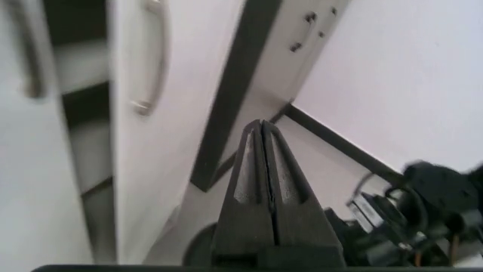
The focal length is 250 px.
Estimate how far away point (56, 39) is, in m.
0.196
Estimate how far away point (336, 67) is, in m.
1.133
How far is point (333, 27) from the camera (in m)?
1.013
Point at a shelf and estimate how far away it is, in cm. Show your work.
Location: (80, 67)
Edge pixels: (78, 43), (87, 87)
Apparent span = sqrt((87 - 78)^2 + (87 - 43)^2) = 45 px
Physical span ≈ 4.1 cm
Distance from the camera = focal length * physical span / apparent span = 250 * 4.1 / 45 = 22.8 cm
